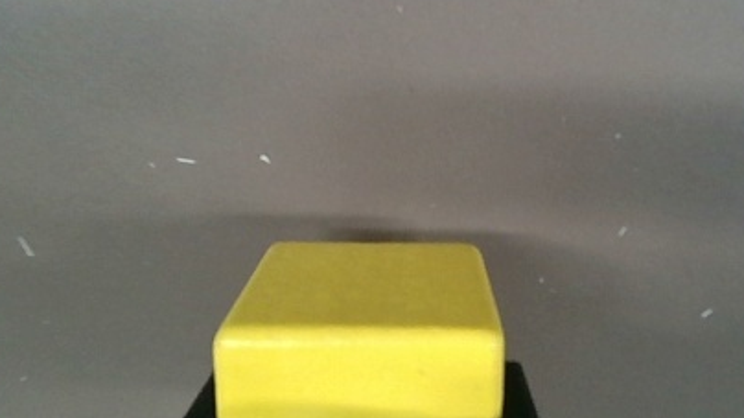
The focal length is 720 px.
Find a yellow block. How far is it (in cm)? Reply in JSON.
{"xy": [358, 350], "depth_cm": 12.4}
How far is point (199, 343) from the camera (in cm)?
20.6
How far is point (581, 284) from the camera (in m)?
0.200
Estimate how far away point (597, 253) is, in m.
0.198
